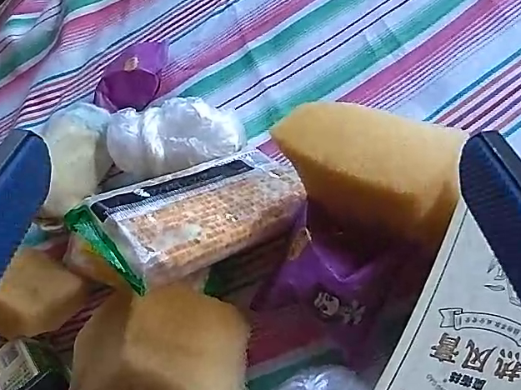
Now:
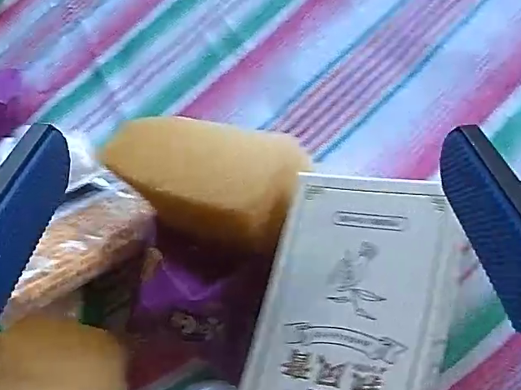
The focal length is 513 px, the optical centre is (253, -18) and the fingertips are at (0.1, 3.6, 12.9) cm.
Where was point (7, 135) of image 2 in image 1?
[150, 105]
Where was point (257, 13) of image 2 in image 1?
[417, 18]
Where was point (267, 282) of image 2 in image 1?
[431, 267]
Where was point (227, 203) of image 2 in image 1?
[398, 188]
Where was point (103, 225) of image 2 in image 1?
[255, 202]
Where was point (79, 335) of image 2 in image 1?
[206, 309]
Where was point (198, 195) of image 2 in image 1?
[371, 178]
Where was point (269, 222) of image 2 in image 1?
[434, 210]
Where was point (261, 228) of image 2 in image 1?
[426, 215]
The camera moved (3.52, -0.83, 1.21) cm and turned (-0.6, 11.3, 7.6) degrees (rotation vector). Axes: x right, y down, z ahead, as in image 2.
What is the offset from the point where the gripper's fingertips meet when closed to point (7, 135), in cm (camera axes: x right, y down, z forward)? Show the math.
In image 1: (150, 105)
Lens distortion: too large to triangulate
Estimated depth ≈ 26.6 cm
Right of the camera ≈ -14.3 cm
Down from the camera ≈ 8.9 cm
From the fingertips = (right, down, depth) - fingertips = (-14.3, 8.9, 26.6) - (0.1, 3.6, 12.9) = (-14.4, 5.3, 13.7) cm
Would closing now pinch that exact spot? no
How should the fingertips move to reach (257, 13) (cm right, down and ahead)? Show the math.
In image 1: (417, 18)
Lens distortion: too large to triangulate
Estimated depth ≈ 27.3 cm
Right of the camera = (x - centre x) * depth / focal length = (257 - 253) * 27.3 / 513 = 0.2 cm
Down from the camera = (y - centre y) * depth / focal length = (13 - (-18)) * 27.3 / 513 = 1.6 cm
From the fingertips = (right, down, depth) - fingertips = (0.2, 1.6, 27.3) - (0.1, 3.6, 12.9) = (0.1, -2.0, 14.4) cm
Would closing now pinch that exact spot? no
